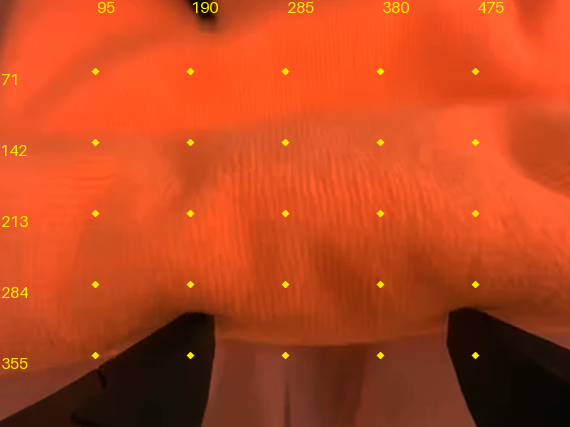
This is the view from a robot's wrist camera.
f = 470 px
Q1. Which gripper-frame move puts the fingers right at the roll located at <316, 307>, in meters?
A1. You'd move 0.007 m left, 0.007 m up and 0.001 m back.

